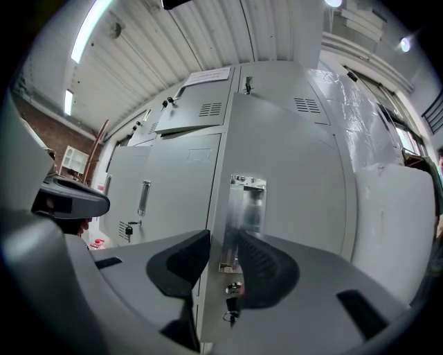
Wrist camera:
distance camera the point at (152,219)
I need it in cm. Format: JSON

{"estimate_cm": 25.4}

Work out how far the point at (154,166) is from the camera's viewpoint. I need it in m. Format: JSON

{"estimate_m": 0.308}

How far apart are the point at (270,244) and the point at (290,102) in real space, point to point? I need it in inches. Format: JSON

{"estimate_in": 13.8}

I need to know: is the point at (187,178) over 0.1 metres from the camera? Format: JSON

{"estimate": true}

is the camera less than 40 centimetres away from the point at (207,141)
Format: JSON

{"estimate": true}

